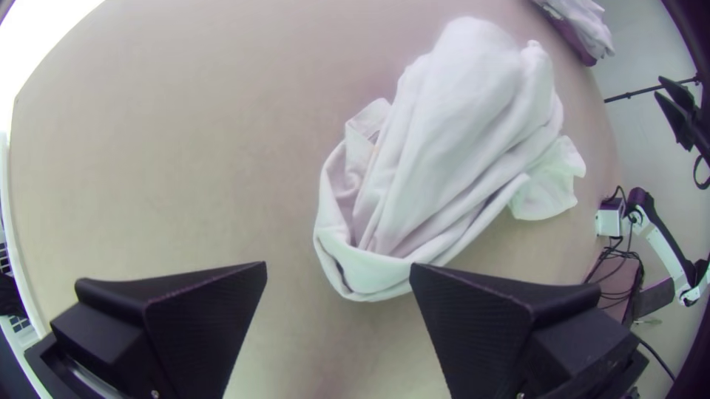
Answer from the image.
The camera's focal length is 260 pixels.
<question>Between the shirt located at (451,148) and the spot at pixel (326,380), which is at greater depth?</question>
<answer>The spot at pixel (326,380).</answer>
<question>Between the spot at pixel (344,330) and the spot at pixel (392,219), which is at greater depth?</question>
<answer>The spot at pixel (344,330).</answer>
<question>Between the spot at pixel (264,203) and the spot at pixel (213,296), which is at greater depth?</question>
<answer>The spot at pixel (264,203).</answer>
